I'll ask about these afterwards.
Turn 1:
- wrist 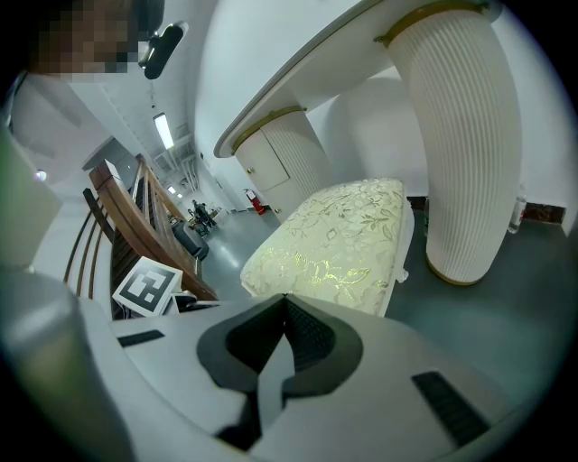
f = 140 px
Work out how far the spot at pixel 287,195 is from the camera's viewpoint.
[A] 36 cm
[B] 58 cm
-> [B] 58 cm
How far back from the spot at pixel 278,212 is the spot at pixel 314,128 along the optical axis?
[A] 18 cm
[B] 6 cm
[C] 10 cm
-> [C] 10 cm
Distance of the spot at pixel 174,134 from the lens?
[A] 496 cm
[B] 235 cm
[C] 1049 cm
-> [B] 235 cm
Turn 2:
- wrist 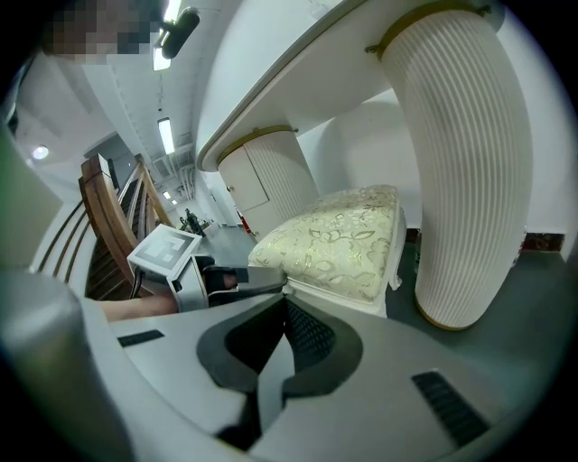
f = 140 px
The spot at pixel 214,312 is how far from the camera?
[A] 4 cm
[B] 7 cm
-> [B] 7 cm
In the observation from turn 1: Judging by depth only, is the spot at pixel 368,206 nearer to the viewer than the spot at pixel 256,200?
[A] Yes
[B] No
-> [A] Yes
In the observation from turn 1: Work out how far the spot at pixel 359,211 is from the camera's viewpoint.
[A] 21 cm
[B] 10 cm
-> [A] 21 cm
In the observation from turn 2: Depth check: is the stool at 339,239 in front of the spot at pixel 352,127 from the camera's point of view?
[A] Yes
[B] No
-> [A] Yes
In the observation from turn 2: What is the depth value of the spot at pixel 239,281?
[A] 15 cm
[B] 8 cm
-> [A] 15 cm
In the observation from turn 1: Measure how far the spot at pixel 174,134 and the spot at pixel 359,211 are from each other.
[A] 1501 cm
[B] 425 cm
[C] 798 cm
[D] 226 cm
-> [B] 425 cm
